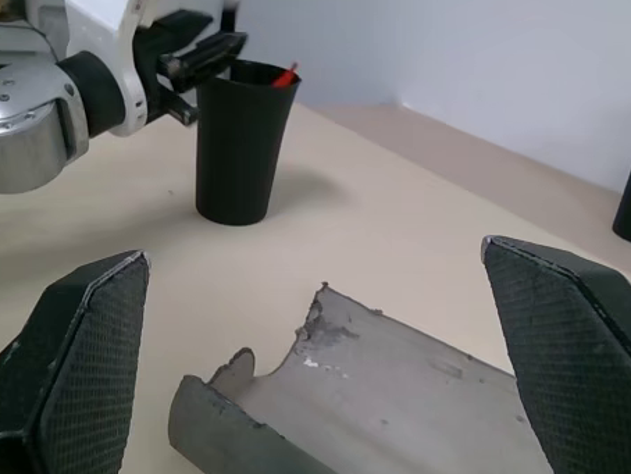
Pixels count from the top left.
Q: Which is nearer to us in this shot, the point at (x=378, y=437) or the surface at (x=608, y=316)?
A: The surface at (x=608, y=316) is nearer the lens.
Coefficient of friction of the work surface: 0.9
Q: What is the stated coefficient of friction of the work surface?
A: The stated coefficient of friction of the work surface is 0.9.
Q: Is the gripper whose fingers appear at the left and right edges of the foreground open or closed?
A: It is open
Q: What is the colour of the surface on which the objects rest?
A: The surface is beige.
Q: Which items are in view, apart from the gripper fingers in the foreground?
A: Black cup with a red-tipped item inside, worn grey open object, part of a robot arm, partial black object
